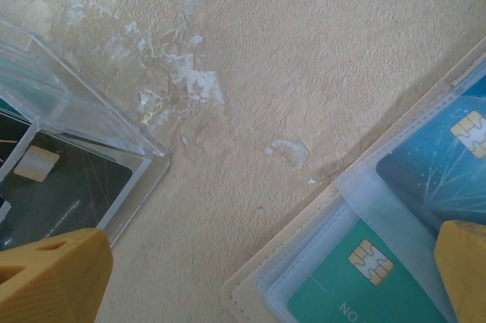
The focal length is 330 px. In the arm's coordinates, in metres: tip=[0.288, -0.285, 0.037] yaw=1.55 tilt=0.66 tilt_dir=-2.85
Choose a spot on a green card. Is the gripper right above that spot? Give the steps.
Green card: at (360, 285)
Where the gripper would land: (284, 227)
Gap right in the picture ~ 0.025 m
Gap up in the picture ~ -0.014 m
Picture right, in the arm's axes = (cos(yaw), sin(yaw)) = (cos(1.55), sin(1.55)) = (0.021, 1.000)
Picture up, in the arm's axes = (-sin(yaw), cos(yaw)) = (-1.000, 0.021)
Move = gap right * picture right + gap up * picture up = 0.025 * (0.021, 1.000) + (-0.014) * (-1.000, 0.021) = (0.015, 0.025) m
Goal = tip + move = (0.288, -0.285) + (0.015, 0.025) = (0.303, -0.260) m
Length of the move = sqrt(0.015**2 + 0.025**2) = 0.029 m
Lined up (within 0.02 m)? 0.029 >= 0.02, so no
